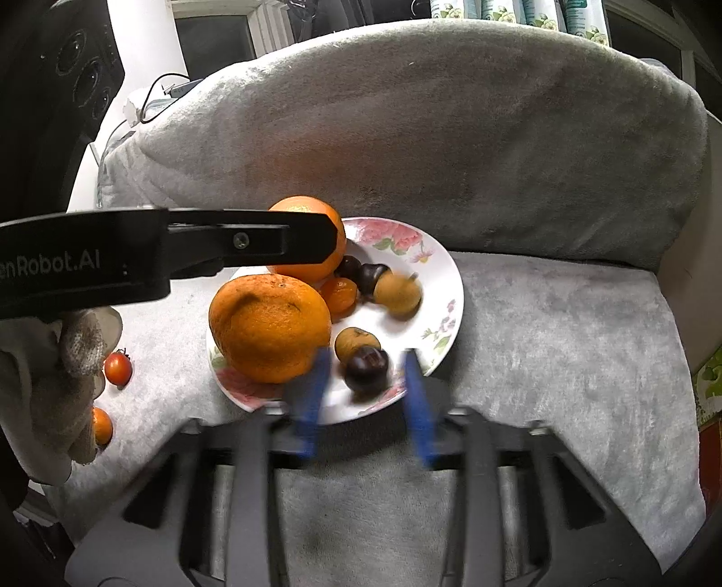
Of the spot at pixel (280, 175) and the spot at pixel (520, 126), the shallower in depth is the spot at pixel (520, 126).
Along the camera's viewing axis, the spot at pixel (479, 414) is 7.3 centimeters out.
From the camera's viewpoint, the closer of the spot at pixel (417, 414) and the spot at pixel (486, 326) is the spot at pixel (417, 414).
Of the spot at pixel (226, 215) and the spot at pixel (497, 197), the camera is farther from the spot at pixel (497, 197).
